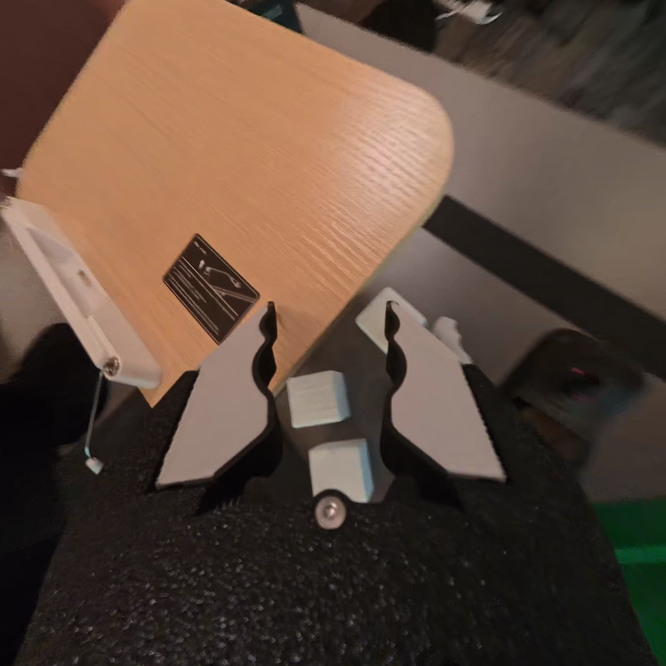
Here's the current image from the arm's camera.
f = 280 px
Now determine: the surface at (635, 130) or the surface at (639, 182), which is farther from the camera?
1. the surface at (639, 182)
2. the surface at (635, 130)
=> 2.
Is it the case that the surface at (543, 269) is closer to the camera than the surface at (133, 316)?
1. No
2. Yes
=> 1.
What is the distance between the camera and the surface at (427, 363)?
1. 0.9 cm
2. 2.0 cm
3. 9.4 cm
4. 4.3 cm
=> 3.
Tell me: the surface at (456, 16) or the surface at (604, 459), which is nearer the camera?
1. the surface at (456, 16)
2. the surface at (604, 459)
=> 2.
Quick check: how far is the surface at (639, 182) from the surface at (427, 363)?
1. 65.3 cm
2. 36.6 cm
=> 2.
